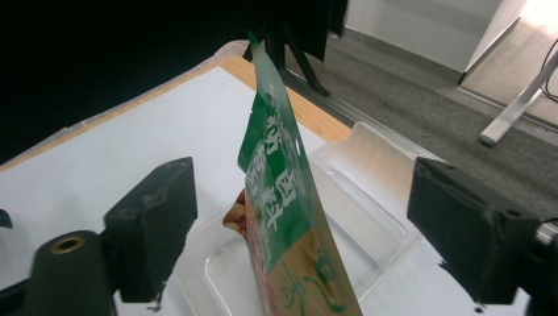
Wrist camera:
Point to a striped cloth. I don't see a striped cloth.
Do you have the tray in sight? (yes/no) yes
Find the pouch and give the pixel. (283, 203)
